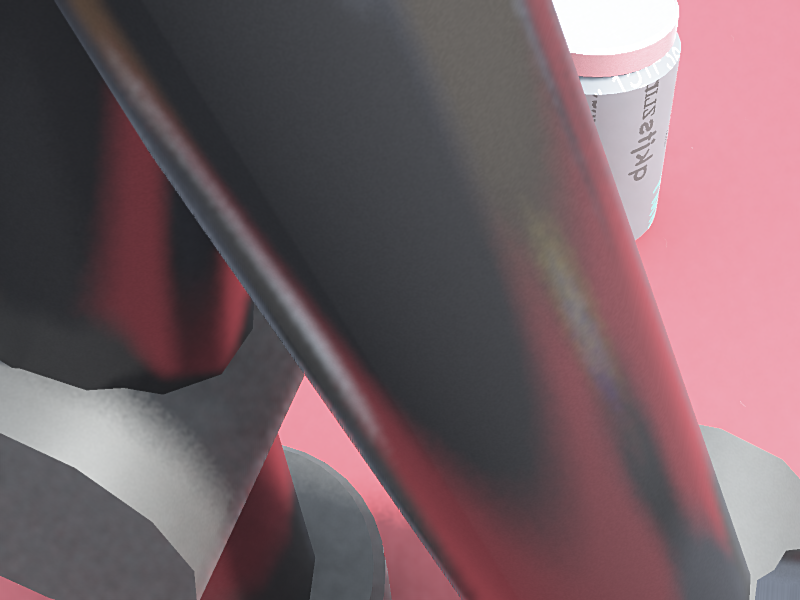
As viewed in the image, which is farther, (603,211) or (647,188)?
(647,188)

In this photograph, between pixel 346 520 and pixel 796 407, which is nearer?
pixel 346 520

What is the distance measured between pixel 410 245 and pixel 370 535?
24.2cm

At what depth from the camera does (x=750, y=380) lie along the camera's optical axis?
45.0 cm

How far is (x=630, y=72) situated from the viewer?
42.6cm

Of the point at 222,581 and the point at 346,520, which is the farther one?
the point at 346,520

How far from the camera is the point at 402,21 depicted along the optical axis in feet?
0.44

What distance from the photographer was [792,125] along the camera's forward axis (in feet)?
1.85

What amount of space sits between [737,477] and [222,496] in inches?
5.74

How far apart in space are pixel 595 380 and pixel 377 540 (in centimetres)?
21.1

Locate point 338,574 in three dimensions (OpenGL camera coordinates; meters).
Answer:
(-0.022, -0.100, -0.364)

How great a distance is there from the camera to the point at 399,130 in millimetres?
141

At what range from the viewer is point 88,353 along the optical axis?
20.7 cm

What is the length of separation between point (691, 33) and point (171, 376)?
19.89 inches

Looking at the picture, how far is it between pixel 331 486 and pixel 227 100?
10.70 inches

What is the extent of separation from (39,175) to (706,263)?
1.299 ft

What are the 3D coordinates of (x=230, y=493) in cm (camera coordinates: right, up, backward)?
(-4.1, -4.7, -24.3)

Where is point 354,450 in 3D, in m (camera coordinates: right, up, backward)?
(-0.020, -0.067, -0.441)

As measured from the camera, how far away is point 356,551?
0.37 metres

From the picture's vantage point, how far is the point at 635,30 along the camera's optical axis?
0.42 meters

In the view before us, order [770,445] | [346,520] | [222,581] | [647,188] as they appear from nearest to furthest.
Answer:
[222,581] → [346,520] → [770,445] → [647,188]

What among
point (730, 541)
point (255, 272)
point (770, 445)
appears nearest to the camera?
point (255, 272)

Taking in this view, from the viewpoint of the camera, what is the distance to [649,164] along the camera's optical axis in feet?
1.54
